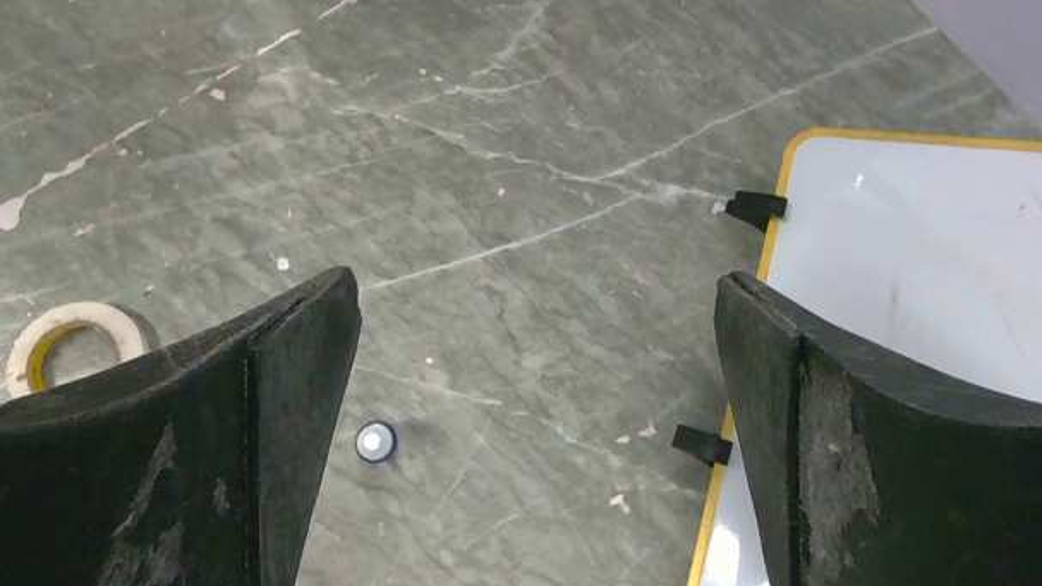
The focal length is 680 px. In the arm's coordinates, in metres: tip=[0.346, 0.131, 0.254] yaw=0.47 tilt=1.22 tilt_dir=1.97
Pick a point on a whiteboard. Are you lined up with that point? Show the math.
Whiteboard: at (948, 250)
Where the gripper would land if lowered vertically: (475, 371)
Gap right in the picture ≈ 0.250 m
Gap up in the picture ≈ 0.063 m
Picture right, in the arm's axes = (cos(yaw), sin(yaw)) = (cos(0.47), sin(0.47)) = (0.892, 0.453)
Picture up, in the arm's axes = (-sin(yaw), cos(yaw)) = (-0.453, 0.892)
Move = gap right × picture right + gap up × picture up = 0.250 × (0.892, 0.453) + 0.063 × (-0.453, 0.892) = (0.194, 0.169) m
New position = tip + move = (0.346, 0.131) + (0.194, 0.169) = (0.540, 0.300) m
Length of the move = √(0.194² + 0.169²) = 0.257 m
Lined up (within 0.02 m)? 0.257 ≥ 0.02, so no
